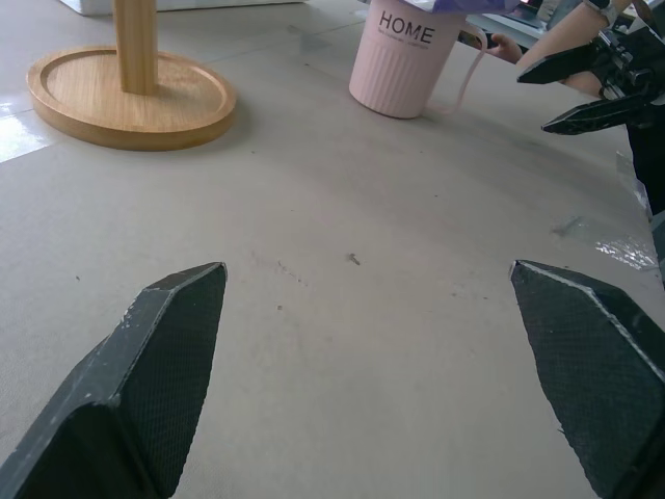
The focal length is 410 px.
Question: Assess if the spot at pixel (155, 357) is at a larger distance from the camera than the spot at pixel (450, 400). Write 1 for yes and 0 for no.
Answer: 0

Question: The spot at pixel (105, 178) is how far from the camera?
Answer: roughly 21.3 cm

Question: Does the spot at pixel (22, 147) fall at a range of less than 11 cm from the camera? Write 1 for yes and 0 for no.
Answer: 0

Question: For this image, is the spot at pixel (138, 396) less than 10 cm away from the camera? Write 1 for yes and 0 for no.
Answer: 1

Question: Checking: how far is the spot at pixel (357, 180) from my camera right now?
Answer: roughly 27.6 cm

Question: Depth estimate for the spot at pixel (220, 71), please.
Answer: roughly 35.3 cm

